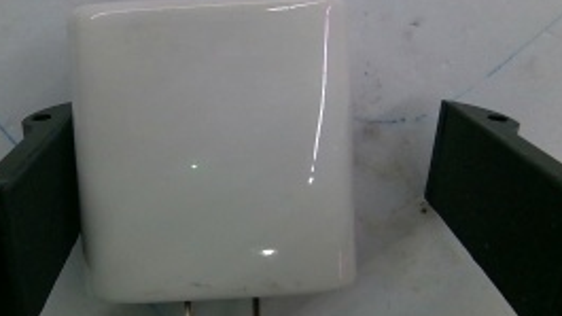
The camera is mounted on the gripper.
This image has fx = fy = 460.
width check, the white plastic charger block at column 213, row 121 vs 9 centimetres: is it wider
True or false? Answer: false
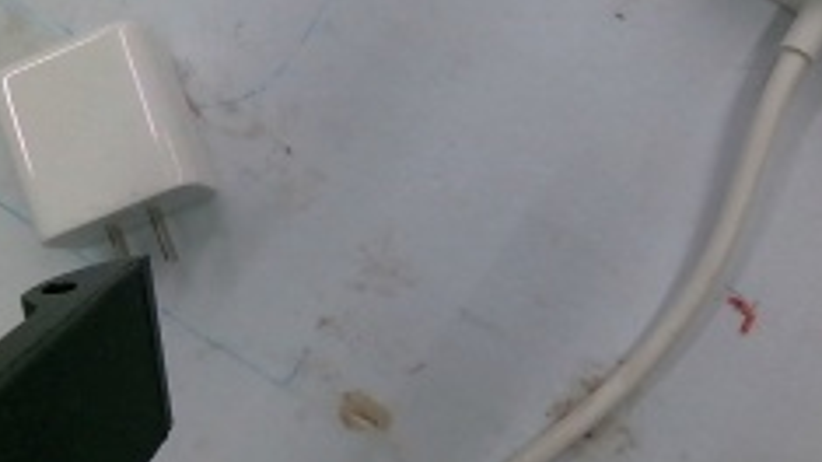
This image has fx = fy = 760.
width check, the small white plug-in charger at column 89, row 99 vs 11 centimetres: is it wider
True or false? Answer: false
